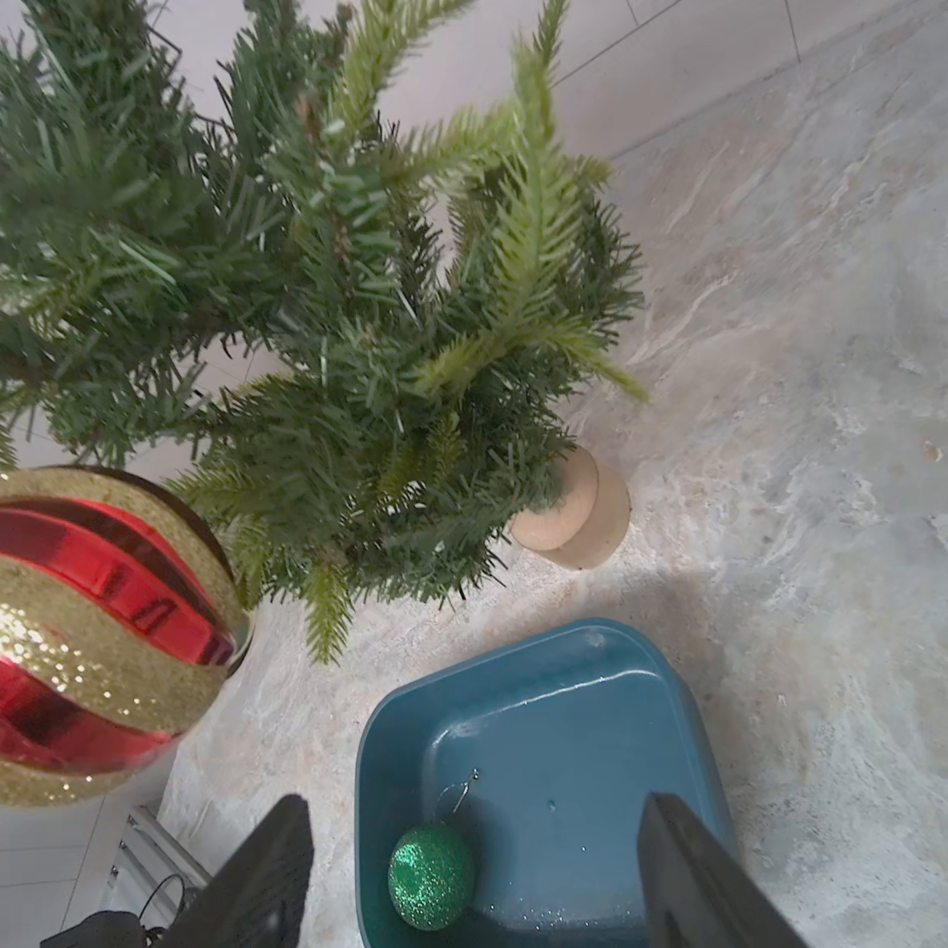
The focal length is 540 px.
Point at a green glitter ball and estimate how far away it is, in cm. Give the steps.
Location: (429, 863)
Edges: (389, 881), (474, 873)
Size in the image = √((474 - 389)² + (881 - 873)²) = 85 px
Physical size ≈ 5.7 cm
Depth = focal length × physical size / size in the image = 540 × 5.7 / 85 = 36.2 cm
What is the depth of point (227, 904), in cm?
6.8
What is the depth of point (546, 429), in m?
0.25
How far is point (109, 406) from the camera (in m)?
0.17
